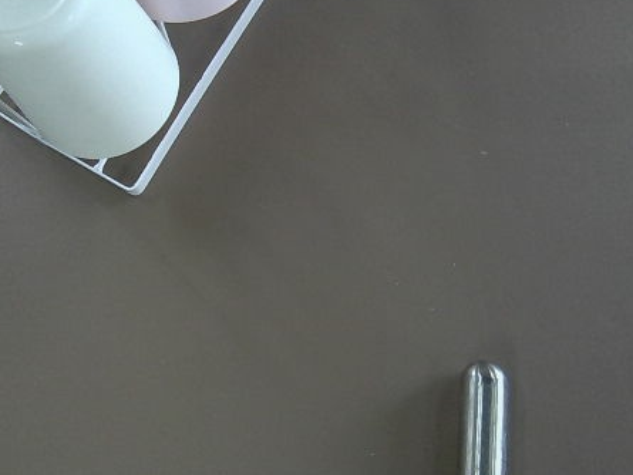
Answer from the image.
Operator: Camera-to-metal rod at <481, 470> range?
Robot: About 344 millimetres.
Operator: Camera-to-surface at <562, 357> range?
Robot: About 373 millimetres.
Operator: Camera-to-surface at <57, 275> range?
Robot: About 376 millimetres.
Operator: Camera-to-surface at <390, 344> range?
Robot: About 372 millimetres.
Operator: Camera-to-surface at <298, 340> range?
Robot: About 372 millimetres.
Operator: Camera-to-surface at <381, 57> range?
Robot: About 400 millimetres.
Operator: How far away does the surface at <222, 185> sit from the point where this was shot?
Robot: About 386 millimetres.
Operator: What's the 3D distance the metal rod at <481, 470> to the surface at <562, 357>?
Robot: About 79 millimetres.
